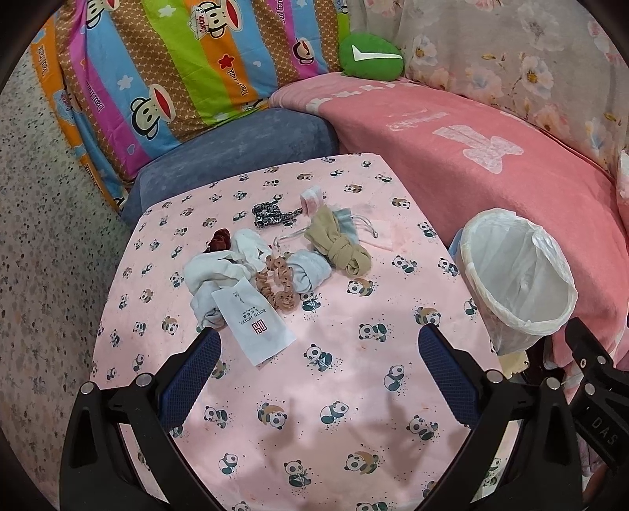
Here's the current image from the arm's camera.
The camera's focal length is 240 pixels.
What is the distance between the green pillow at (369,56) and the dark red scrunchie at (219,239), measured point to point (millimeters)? 1199 millimeters
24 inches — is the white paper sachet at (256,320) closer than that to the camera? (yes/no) Yes
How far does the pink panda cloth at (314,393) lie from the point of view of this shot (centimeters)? 24.4 centimeters
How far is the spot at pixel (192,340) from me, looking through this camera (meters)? 0.298 meters
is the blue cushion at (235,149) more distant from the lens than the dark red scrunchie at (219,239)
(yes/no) Yes
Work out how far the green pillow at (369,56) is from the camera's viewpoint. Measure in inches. 35.2 inches
